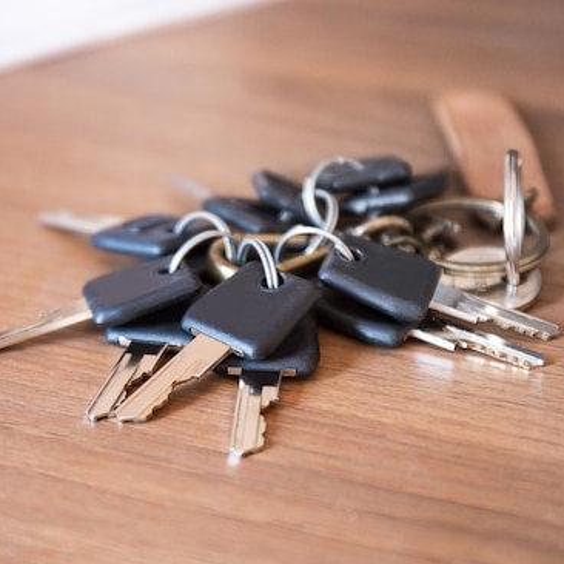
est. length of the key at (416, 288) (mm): 53
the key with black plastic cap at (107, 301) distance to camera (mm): 385
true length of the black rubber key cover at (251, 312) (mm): 30
